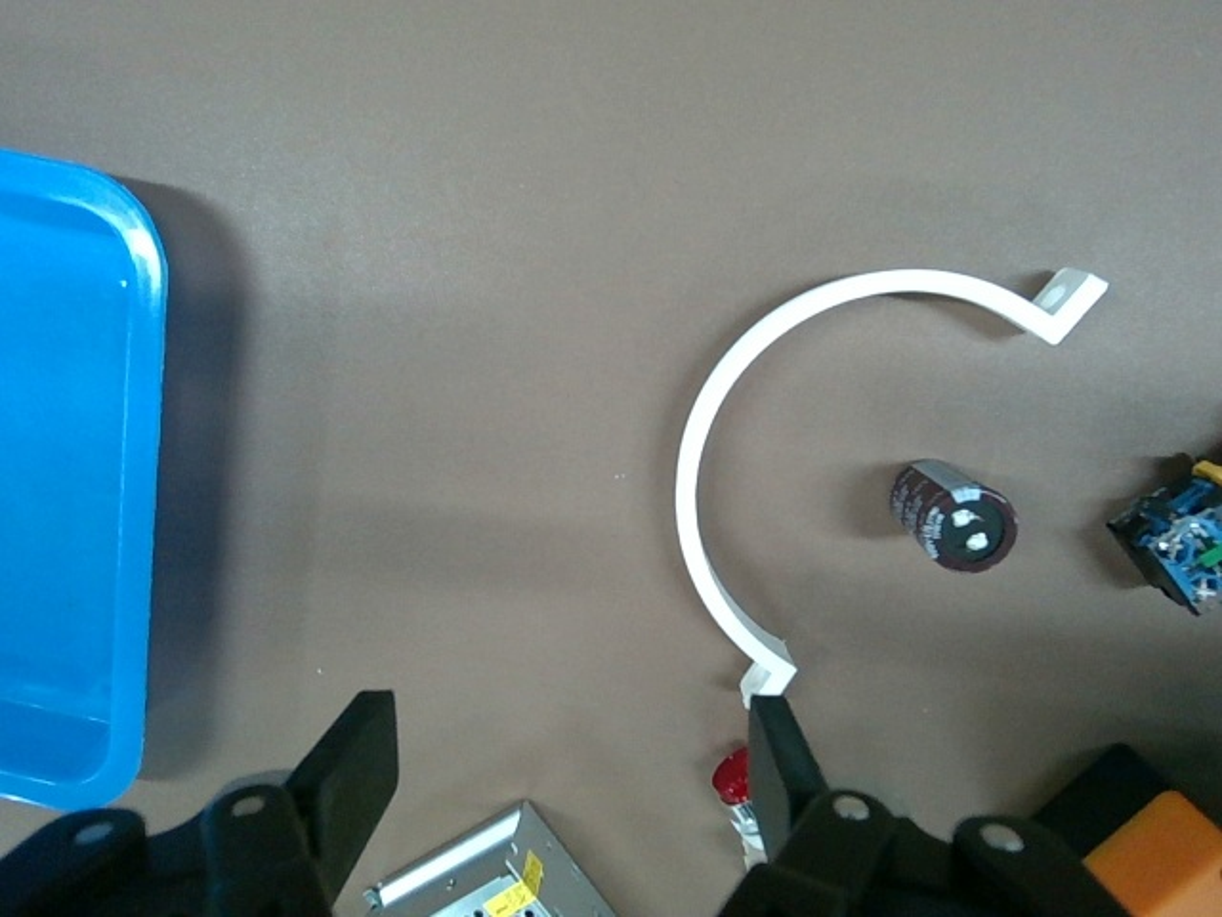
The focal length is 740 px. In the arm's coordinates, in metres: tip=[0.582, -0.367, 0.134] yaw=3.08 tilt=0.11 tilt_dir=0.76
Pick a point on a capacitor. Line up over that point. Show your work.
Capacitor: pixel (961, 520)
Going straight down, the gripper lands at: (618, 560)
Gap right in the image ≈ 0.116 m
Gap up in the image ≈ 0.028 m
Image right, in the arm's axes = (cos(yaw), sin(yaw)) = (cos(3.08), sin(3.08)) = (-0.998, 0.062)
Image up, in the arm's axes = (-sin(yaw), cos(yaw)) = (-0.062, -0.998)
Move = gap right × image right + gap up × image up = 0.116 × (-0.998, 0.062) + 0.028 × (-0.062, -0.998) = (-0.118, -0.021) m
Goal = tip + move = (0.582, -0.367) + (-0.118, -0.021) = (0.464, -0.388) m
Length of the move = √((-0.118)² + (-0.021)²) = 0.120 m
Lined up to begin with (within 0.02 m)? 0.120 ≥ 0.02, so no
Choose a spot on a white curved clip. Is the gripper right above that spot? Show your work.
White curved clip: pixel (1051, 316)
Going straight down, the gripper lands at: (618, 560)
Gap right in the image ≈ 0.150 m
Gap up in the image ≈ 0.093 m
Image right, in the arm's axes = (cos(yaw), sin(yaw)) = (cos(3.08), sin(3.08)) = (-0.998, 0.062)
Image up, in the arm's axes = (-sin(yaw), cos(yaw)) = (-0.062, -0.998)
Move = gap right × image right + gap up × image up = 0.150 × (-0.998, 0.062) + 0.093 × (-0.062, -0.998) = (-0.155, -0.084) m
Goal = tip + move = (0.582, -0.367) + (-0.155, -0.084) = (0.427, -0.451) m
Length of the move = √((-0.155)² + (-0.084)²) = 0.176 m
Lined up (within 0.02 m)? 0.176 ≥ 0.02, so no
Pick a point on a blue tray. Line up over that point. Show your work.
Blue tray: pixel (83, 262)
Going straight down, the gripper lands at: (618, 560)
Gap right in the image ≈ -0.212 m
Gap up in the image ≈ 0.124 m
Image right, in the arm's axes = (cos(yaw), sin(yaw)) = (cos(3.08), sin(3.08)) = (-0.998, 0.062)
Image up, in the arm's axes = (-sin(yaw), cos(yaw)) = (-0.062, -0.998)
Move = gap right × image right + gap up × image up = -0.212 × (-0.998, 0.062) + 0.124 × (-0.062, -0.998) = (0.204, -0.137) m
Goal = tip + move = (0.582, -0.367) + (0.204, -0.137) = (0.786, -0.504) m
Length of the move = √(0.204² + (-0.137)²) = 0.246 m
Lined up to begin with (within 0.02 m)? 0.246 ≥ 0.02, so no
